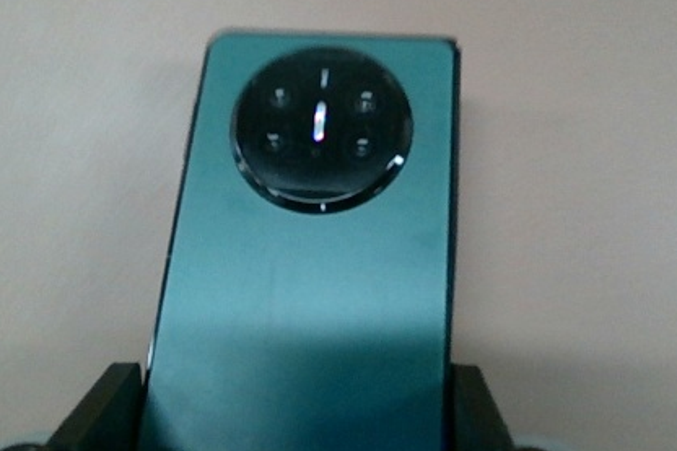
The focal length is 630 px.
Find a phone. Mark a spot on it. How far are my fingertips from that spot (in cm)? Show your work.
Where the fingertips would meet: pixel (299, 389), depth ≈ 16.4 cm
Phone: pixel (295, 422), depth ≈ 14.2 cm
Ahead = object depth - fingertip depth = 14.2 - 16.4 = -2.2 cm
Right of the fingertips ≈ 0.0 cm
Down from the fingertips ≈ -0.1 cm
Distance = √(ahead² + right² + down²) = √((-2.2)² + 0.0² + (-0.1)²) = 2.2 cm
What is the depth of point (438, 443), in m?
0.138
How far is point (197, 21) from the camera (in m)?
0.217
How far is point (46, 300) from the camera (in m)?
0.203
